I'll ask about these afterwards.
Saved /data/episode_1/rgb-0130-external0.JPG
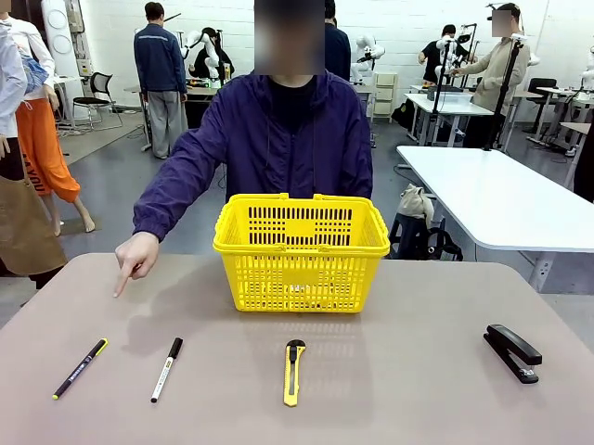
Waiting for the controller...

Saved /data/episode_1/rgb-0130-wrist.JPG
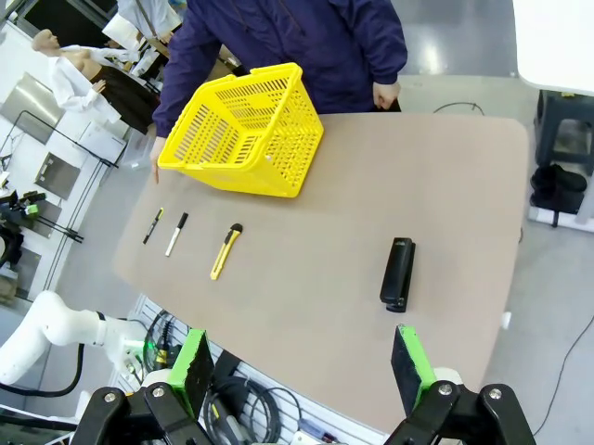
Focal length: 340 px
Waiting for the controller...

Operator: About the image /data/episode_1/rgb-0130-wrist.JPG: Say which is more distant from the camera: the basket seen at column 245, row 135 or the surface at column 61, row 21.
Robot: the surface at column 61, row 21
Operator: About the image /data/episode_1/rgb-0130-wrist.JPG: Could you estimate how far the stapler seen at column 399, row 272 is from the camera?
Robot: 0.50 metres
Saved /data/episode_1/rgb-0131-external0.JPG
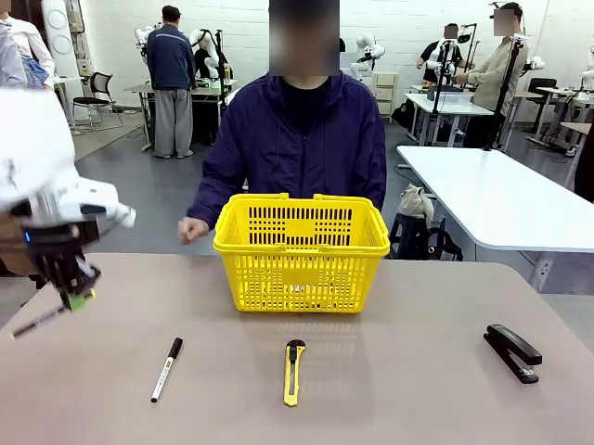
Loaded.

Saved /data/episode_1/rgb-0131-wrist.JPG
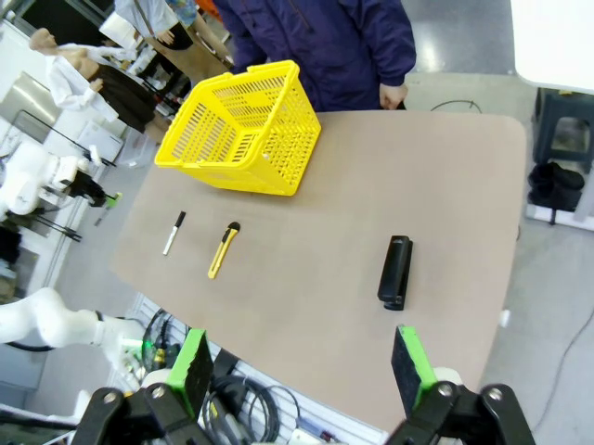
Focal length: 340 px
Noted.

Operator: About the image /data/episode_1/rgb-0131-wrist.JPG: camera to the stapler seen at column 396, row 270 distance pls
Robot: 0.50 metres
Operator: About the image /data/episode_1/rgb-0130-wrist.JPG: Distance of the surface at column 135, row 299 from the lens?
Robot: 2.50 metres
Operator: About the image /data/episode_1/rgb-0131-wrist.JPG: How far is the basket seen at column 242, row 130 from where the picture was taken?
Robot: 0.91 metres
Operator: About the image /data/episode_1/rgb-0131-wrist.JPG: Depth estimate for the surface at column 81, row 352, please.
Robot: 2.70 metres
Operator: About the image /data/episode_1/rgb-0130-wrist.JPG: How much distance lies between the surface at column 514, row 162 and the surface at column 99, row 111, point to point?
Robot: 2.48 metres
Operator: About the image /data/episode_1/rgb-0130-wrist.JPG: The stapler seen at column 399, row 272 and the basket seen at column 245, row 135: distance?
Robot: 0.61 metres
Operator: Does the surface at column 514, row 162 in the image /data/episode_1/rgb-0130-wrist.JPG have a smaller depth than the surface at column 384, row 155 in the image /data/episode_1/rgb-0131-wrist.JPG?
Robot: yes
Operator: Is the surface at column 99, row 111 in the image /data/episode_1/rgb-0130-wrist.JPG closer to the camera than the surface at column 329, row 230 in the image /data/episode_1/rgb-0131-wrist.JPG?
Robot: no
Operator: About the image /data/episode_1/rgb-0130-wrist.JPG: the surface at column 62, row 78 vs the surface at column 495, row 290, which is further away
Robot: the surface at column 62, row 78
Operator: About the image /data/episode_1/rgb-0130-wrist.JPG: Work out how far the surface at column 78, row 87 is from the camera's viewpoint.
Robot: 1.83 metres
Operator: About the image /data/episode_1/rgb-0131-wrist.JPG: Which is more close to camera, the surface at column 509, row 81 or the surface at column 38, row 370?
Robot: the surface at column 509, row 81
